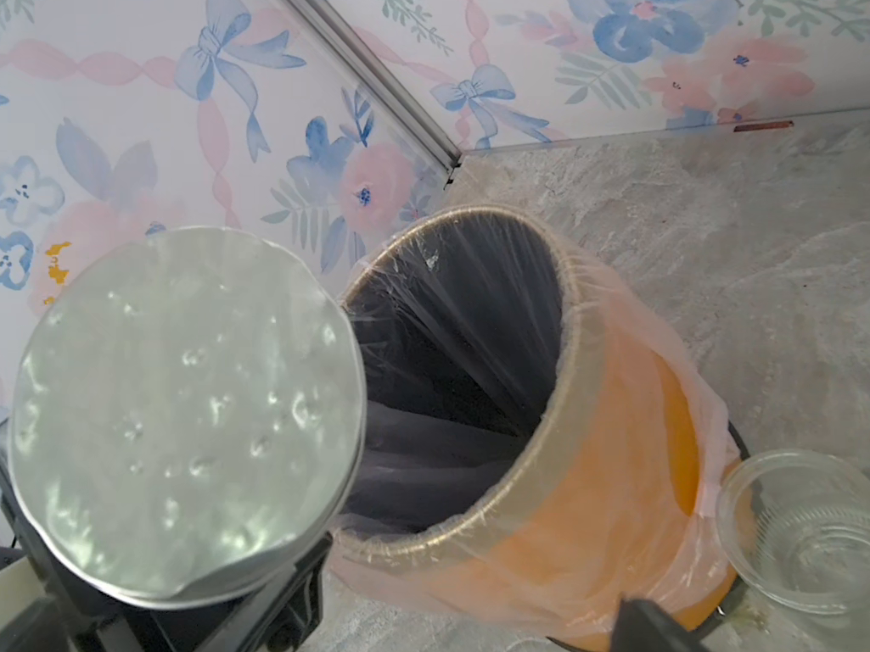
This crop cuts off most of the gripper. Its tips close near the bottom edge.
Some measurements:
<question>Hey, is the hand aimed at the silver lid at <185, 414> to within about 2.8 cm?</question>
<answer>no</answer>
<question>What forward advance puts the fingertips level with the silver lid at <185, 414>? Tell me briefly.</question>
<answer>Approximately 4.3 cm.</answer>
